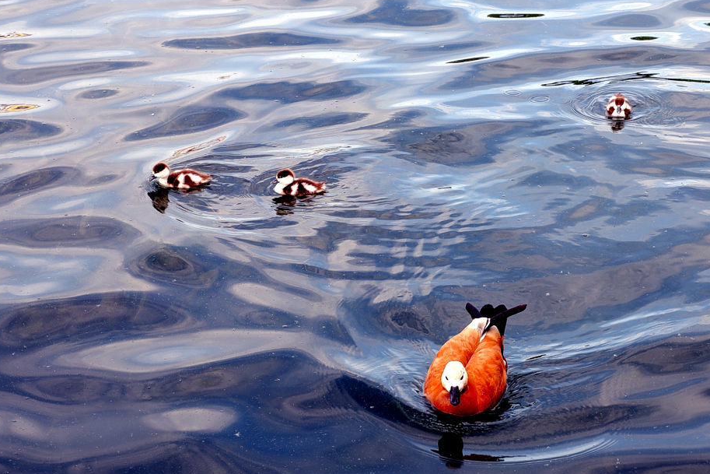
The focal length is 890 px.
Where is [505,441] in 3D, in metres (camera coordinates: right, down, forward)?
(1.19, 1.62, 7.03)

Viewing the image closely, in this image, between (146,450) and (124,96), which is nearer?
(146,450)

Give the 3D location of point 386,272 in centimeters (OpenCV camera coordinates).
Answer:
(33, 37, 917)

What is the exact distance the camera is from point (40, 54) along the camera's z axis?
15481 mm

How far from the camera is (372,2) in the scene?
17.8 metres

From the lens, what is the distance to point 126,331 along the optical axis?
847cm

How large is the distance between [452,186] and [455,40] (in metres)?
5.80

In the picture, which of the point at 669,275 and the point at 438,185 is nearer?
the point at 669,275

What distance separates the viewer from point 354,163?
37.7 feet

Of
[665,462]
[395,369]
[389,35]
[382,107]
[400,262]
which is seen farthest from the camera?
[389,35]

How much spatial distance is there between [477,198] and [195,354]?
13.4 feet

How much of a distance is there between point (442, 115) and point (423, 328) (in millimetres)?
5072

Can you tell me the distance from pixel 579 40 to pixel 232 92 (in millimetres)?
6073

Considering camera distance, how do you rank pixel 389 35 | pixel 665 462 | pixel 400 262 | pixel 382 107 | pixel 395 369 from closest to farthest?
pixel 665 462, pixel 395 369, pixel 400 262, pixel 382 107, pixel 389 35

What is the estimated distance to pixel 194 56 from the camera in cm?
1548

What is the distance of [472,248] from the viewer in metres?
9.62

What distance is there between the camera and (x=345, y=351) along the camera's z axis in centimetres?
803

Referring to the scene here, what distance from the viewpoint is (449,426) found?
726cm

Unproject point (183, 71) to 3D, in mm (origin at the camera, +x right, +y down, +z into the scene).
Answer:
(-2824, -2721, 14820)

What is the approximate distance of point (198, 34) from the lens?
16.3 metres

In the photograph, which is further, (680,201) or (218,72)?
(218,72)

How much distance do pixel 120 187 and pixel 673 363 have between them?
683 centimetres

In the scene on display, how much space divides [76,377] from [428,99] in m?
7.38
